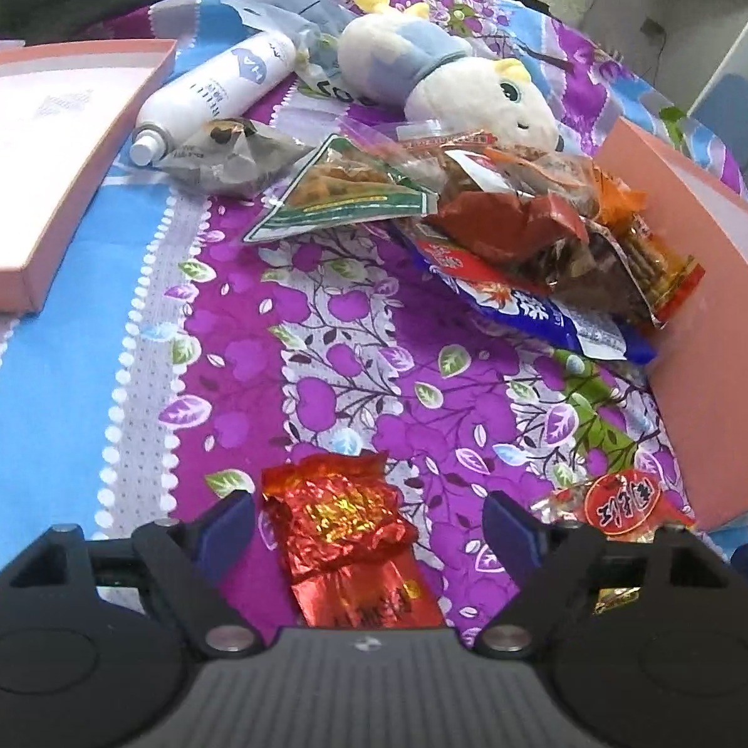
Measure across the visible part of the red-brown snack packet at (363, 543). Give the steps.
True span ≈ 4.4 cm
Opposite edges: (286, 567), (415, 528)
Span in the image = √((415 - 286)² + (567 - 528)²) = 135 px
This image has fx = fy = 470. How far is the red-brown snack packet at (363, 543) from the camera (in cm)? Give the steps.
Depth = focal length × true span / span in the image = 470 × 4.4 / 135 = 15.3 cm
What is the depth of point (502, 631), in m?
0.062
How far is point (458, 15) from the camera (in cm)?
46.3
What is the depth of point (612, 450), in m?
0.243
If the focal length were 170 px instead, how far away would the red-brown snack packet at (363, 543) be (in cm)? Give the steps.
Depth = focal length × true span / span in the image = 170 × 4.4 / 135 = 5.5 cm
